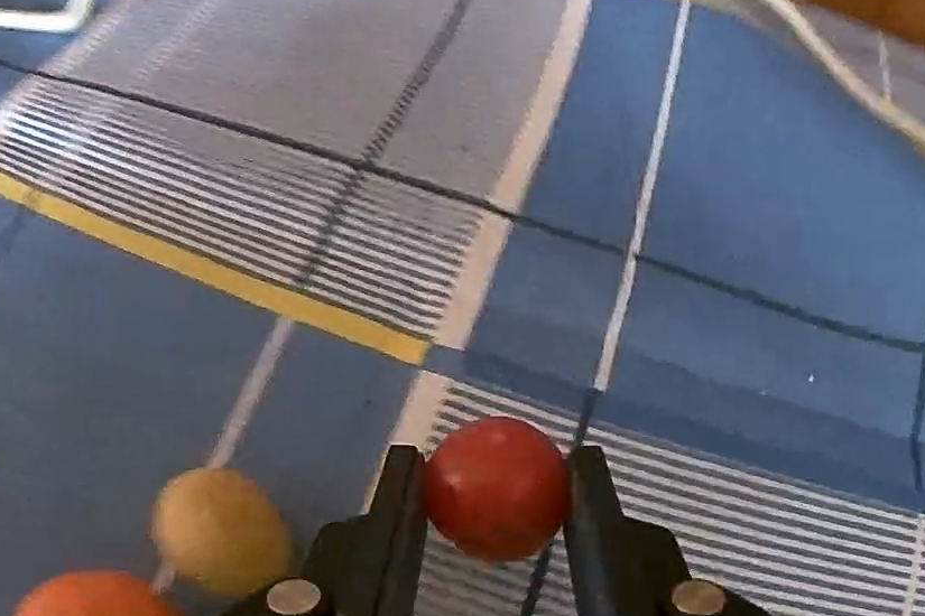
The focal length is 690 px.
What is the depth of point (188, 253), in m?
0.169
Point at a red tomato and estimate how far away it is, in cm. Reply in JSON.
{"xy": [498, 483], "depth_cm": 10.2}
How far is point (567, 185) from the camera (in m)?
0.192
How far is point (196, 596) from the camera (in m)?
0.125
